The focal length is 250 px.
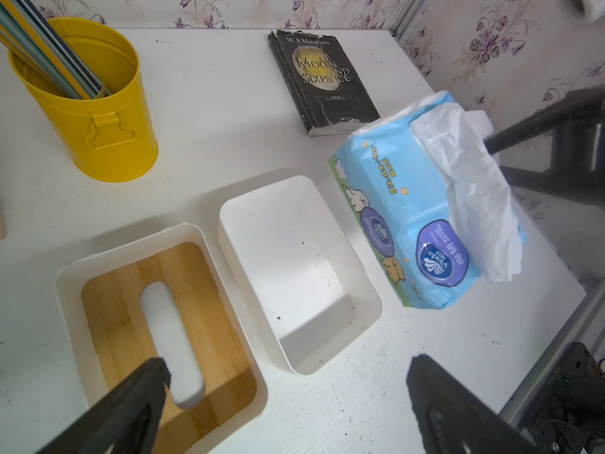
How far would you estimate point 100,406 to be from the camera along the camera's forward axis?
0.220 ft

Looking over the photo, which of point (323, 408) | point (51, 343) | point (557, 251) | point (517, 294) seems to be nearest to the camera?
point (51, 343)

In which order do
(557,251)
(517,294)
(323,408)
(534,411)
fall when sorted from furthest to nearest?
(557,251)
(517,294)
(534,411)
(323,408)

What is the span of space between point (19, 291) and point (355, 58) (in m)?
0.66

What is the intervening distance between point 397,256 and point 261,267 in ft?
0.58

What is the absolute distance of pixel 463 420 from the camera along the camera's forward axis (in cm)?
7.0

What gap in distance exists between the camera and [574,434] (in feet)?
1.17

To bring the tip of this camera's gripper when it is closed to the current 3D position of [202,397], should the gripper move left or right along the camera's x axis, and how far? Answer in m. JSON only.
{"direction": "left", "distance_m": 0.091}

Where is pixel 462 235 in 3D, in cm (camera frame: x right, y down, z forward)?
(11.1, 0.6, 18.4)

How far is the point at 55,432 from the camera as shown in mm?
199

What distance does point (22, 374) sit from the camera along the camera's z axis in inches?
8.02

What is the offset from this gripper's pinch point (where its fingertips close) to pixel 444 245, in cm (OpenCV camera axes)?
(10.4, -3.7, 8.8)

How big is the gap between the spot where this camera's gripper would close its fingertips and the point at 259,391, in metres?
0.18

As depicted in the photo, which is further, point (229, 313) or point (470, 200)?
point (229, 313)

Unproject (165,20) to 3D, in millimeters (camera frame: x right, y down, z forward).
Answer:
(-240, -337, 427)

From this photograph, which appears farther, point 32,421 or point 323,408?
point 323,408

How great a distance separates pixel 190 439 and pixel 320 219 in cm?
24.5

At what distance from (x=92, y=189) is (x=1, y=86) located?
168 millimetres

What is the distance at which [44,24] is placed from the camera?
0.607 feet

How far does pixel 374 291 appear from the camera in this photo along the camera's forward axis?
29.0 centimetres

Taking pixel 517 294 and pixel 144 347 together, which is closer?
pixel 144 347

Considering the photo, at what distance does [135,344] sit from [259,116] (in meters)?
0.33

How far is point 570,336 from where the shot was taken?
17.95 inches

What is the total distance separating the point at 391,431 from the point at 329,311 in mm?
138

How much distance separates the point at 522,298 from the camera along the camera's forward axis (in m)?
0.45

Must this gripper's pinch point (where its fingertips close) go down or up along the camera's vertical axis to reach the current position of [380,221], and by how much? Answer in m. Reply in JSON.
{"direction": "up", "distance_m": 0.053}

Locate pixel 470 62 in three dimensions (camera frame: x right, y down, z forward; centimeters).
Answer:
(41.0, -37.7, 64.1)
